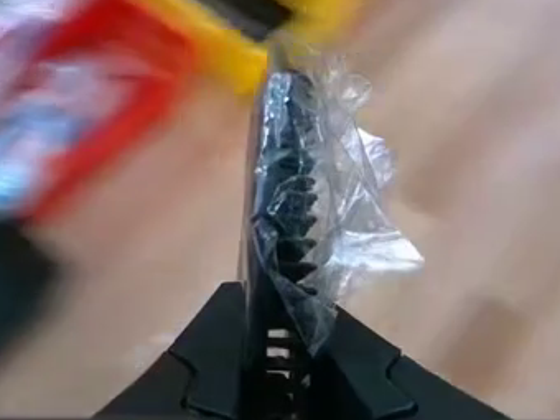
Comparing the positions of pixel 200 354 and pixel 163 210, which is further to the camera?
pixel 163 210

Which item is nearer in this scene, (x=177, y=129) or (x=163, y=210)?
(x=163, y=210)

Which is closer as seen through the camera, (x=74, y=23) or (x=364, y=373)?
(x=364, y=373)

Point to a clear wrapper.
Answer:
(289, 190)

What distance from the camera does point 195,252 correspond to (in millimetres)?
320

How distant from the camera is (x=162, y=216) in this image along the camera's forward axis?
1.076ft

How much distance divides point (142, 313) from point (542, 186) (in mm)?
277

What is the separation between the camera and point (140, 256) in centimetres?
31.4

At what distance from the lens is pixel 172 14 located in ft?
1.12

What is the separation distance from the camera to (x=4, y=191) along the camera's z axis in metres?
0.24

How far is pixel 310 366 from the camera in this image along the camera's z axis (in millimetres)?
80

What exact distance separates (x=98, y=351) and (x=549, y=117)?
35.0 centimetres

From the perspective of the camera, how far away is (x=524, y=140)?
1.302 feet

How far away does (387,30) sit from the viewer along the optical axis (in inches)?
16.99

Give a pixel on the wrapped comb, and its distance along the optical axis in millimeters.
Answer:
(279, 312), 74 millimeters

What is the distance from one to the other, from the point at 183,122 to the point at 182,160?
0.03 m

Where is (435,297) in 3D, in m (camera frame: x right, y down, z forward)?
(0.091, 0.052, 0.330)

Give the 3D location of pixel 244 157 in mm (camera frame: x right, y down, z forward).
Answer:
(-25, -35, 356)

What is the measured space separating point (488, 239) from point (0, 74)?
12.25 inches
